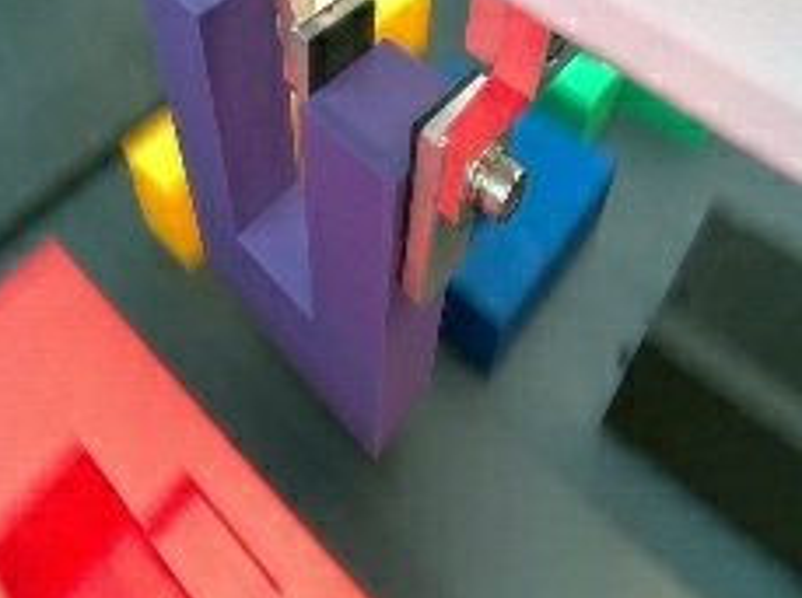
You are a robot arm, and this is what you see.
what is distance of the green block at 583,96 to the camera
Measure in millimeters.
286

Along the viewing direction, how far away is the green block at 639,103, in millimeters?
320

